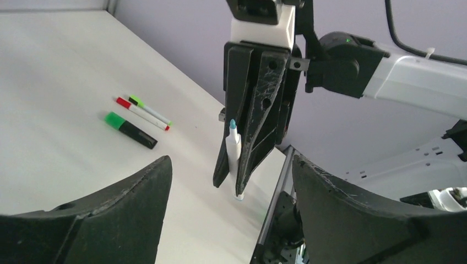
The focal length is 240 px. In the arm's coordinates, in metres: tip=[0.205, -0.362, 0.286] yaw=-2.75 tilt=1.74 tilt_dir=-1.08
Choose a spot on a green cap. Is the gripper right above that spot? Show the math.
Green cap: at (114, 119)
Going straight down, the gripper lands: below the image
Error right in the image ≈ -0.114 m
Error up in the image ≈ 0.261 m
Image right, in the arm's axes = (cos(yaw), sin(yaw)) = (cos(-2.75), sin(-2.75)) = (-0.924, -0.382)
Image up, in the arm's axes = (-sin(yaw), cos(yaw)) = (0.382, -0.924)
Move = error right × image right + error up × image up = -0.114 × (-0.924, -0.382) + 0.261 × (0.382, -0.924) = (0.205, -0.198) m
New position = tip + move = (0.205, -0.362) + (0.205, -0.198) = (0.410, -0.560) m
Distance to move = √(0.205² + (-0.198)²) = 0.285 m
Lined up (within 0.02 m)? 0.285 ≥ 0.02, so no
